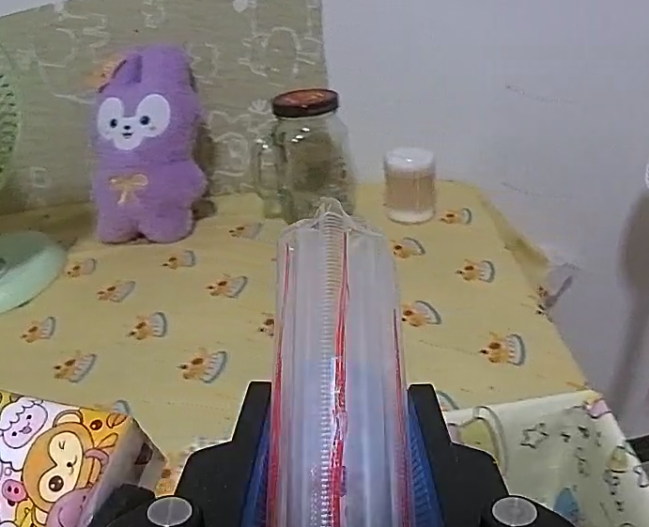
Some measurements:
* **camera depth of point <370, 214>:** 26.0 in.
* **est. distance point <583, 525> to point <370, 214>:** 18.3 in.
* **depth at point <583, 525>:** 9.4 in.
* **camera-nearest of point <627, 229> and point <330, 438>:** Point <330, 438>.
* **point <621, 145> depth (from camera):** 28.7 in.
* **point <368, 430> depth (from camera):** 3.8 in.
